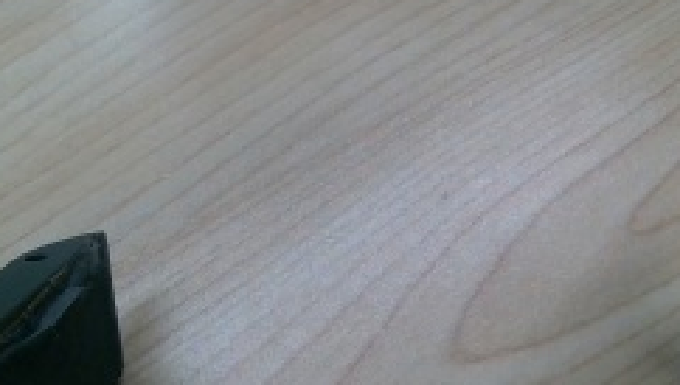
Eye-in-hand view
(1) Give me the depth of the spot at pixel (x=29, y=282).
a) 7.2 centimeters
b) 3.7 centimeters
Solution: a
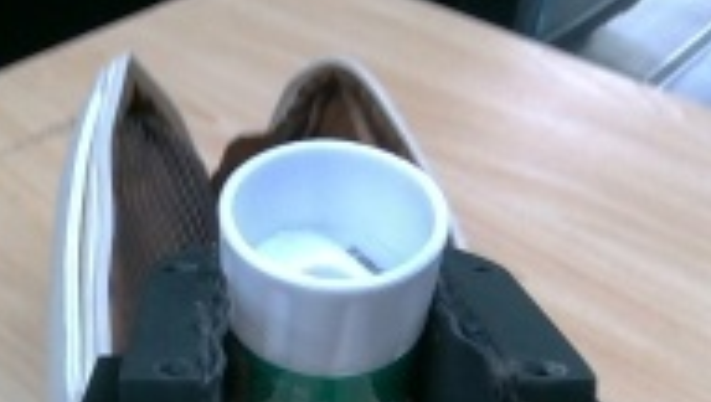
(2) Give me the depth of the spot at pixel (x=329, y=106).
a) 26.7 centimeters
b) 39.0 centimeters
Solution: a
